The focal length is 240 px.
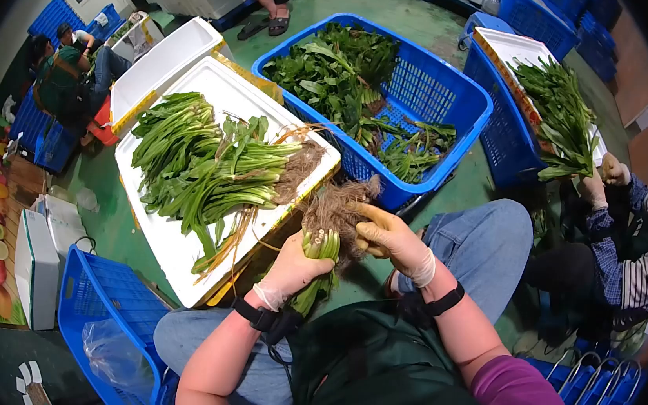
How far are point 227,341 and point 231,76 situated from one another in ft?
2.052

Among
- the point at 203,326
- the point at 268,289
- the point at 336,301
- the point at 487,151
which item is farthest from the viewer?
the point at 487,151

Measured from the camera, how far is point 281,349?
1.340ft

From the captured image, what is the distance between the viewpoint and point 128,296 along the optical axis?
0.525 meters

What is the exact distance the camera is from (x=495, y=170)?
29.81 inches

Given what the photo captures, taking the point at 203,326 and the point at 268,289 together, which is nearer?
the point at 268,289

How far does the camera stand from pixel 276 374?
13.61 inches

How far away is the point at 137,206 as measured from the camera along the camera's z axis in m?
0.485

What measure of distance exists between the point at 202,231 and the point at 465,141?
61.9 centimetres

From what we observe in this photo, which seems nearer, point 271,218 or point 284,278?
point 284,278

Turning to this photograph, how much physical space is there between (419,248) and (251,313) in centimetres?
25.6

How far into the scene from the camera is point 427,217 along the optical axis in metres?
0.753

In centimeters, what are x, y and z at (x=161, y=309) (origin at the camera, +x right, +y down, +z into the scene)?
(-54.3, 35.5, 61.3)

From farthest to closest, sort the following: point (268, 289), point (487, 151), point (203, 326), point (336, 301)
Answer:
point (487, 151) > point (336, 301) > point (203, 326) > point (268, 289)

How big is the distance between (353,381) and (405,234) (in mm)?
257

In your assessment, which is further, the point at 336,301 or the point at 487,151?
the point at 487,151

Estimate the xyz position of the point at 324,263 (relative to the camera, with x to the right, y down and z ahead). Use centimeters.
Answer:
(0.2, 9.0, 34.7)

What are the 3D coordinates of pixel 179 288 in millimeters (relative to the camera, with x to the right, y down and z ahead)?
(-304, 180, 419)

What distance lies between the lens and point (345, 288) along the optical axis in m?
0.727

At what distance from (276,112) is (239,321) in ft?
1.411

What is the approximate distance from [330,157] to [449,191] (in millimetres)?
533

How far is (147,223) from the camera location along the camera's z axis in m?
0.476

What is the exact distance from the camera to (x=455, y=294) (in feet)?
0.975
